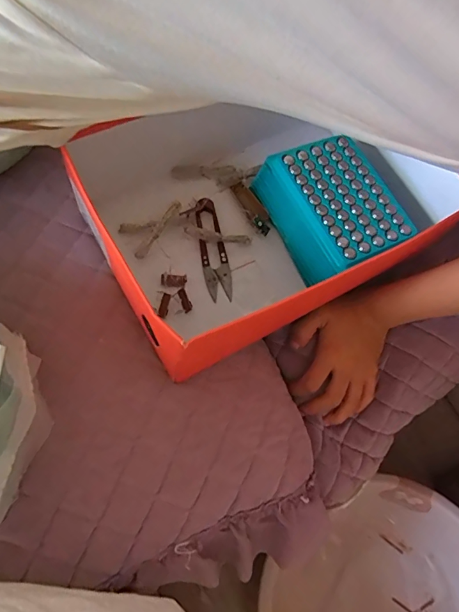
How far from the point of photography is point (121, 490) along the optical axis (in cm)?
30.5

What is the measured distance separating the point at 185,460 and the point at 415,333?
274 millimetres

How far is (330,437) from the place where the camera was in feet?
1.441

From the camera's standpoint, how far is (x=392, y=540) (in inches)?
27.13

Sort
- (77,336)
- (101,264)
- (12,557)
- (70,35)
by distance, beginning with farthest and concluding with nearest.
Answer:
(101,264), (77,336), (12,557), (70,35)

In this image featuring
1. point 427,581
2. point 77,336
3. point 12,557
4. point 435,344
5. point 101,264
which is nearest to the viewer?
point 12,557

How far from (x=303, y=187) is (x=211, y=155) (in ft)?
0.357

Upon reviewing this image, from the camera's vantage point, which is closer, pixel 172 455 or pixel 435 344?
pixel 172 455

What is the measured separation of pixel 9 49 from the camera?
0.596 ft

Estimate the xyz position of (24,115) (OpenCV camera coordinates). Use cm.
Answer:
(-10.6, -9.8, 22.1)

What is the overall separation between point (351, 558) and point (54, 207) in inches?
26.35

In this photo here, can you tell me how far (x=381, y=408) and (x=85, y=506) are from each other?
0.986 ft

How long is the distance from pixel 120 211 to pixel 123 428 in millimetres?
207

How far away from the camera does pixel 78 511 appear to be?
295 mm

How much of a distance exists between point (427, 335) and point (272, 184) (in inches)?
8.78

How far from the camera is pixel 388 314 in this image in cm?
40.9

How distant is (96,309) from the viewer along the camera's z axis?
36.0 cm

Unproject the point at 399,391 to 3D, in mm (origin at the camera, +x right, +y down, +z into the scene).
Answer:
(176, 89, 444)

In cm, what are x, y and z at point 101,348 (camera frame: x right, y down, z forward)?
(-10.3, 3.4, 34.4)

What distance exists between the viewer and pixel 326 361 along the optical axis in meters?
0.411

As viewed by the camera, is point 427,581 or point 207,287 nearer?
point 207,287

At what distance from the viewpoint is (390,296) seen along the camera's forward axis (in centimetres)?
39.5

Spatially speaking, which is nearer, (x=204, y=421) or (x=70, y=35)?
(x=70, y=35)
